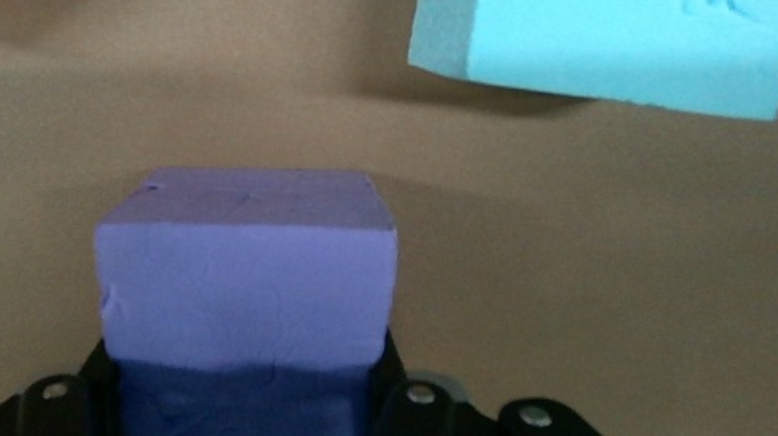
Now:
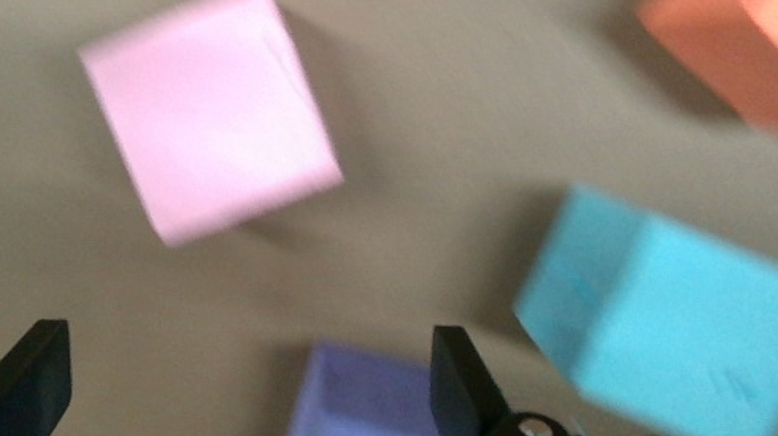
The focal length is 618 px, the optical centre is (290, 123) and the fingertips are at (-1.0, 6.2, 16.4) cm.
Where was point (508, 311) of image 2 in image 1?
[407, 66]
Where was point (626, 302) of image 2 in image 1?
out of view
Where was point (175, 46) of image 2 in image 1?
out of view
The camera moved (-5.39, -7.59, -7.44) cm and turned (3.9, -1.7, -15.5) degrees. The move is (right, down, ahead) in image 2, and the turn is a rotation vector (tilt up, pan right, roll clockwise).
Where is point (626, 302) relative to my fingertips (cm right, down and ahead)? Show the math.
In image 1: out of view, so can't triangulate
Estimated depth ≈ 19.0 cm
Right of the camera = (x − centre x) × depth ÷ focal length = (626 − 290) × 19.0 ÷ 618 = 10.3 cm
Down from the camera = (y − centre y) × depth ÷ focal length = (302 − 123) × 19.0 ÷ 618 = 5.5 cm
Offset = (right, down, depth) − fingertips = (10.3, 5.5, 19.0) − (-1.0, 6.2, 16.4) = (11.3, -0.7, 2.6) cm
Between the fingers? no
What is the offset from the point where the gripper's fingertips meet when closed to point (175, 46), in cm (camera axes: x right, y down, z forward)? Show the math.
In image 1: out of view, so can't triangulate
Estimated depth ≈ 18.7 cm
Right of the camera = (x − centre x) × depth ÷ focal length = (175 − 290) × 18.7 ÷ 618 = -3.5 cm
Down from the camera = (y − centre y) × depth ÷ focal length = (46 − 123) × 18.7 ÷ 618 = -2.3 cm
Offset = (right, down, depth) − fingertips = (-3.5, -2.3, 18.7) − (-1.0, 6.2, 16.4) = (-2.5, -8.5, 2.3) cm
Between the fingers? no
